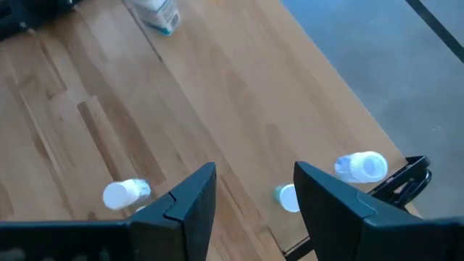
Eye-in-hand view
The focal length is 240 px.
left-right and up-down from the tool axis to the greenish bottle at [288, 197] (cm; count left and up as positive): -4, -9
the white bottle at [360, 166] horizontal side vs hand: right
fingertip plane to the greenish bottle at [288, 197] (cm): 10
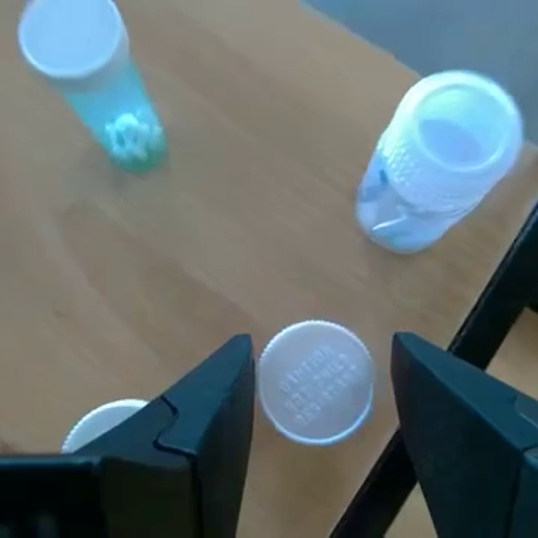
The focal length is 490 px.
left-right and up-down from the tool axis to the teal-pill bottle at [93, 75] (cm; use signs: + is left and up): 6, 6
the ribbed white cap at [440, 150] horizontal side vs hand: right
fingertip plane to the teal-pill bottle at [93, 75] (cm): 4
